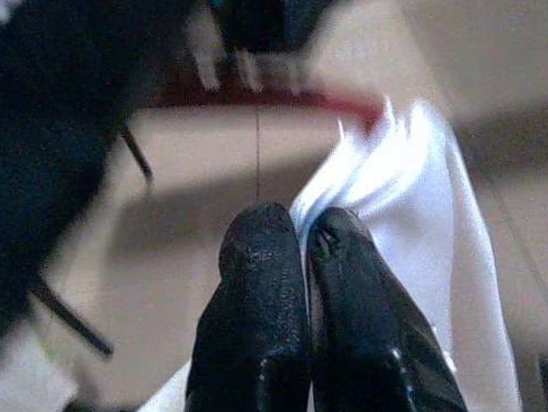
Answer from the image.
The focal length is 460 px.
Less than 8 cm from the camera: is that where the white T-shirt cloth at 402,181 is?
Answer: no
Let me check the distance from the surface at 411,131 to the white T-shirt cloth at 402,181. Use cm.
Answer: ~1.2 cm
Report the depth value at the surface at 314,197. Use cm.
Answer: ~9.3 cm
Determine the distance from the surface at 214,338 to the surface at 315,253. Use cm.
Answer: ~2.5 cm
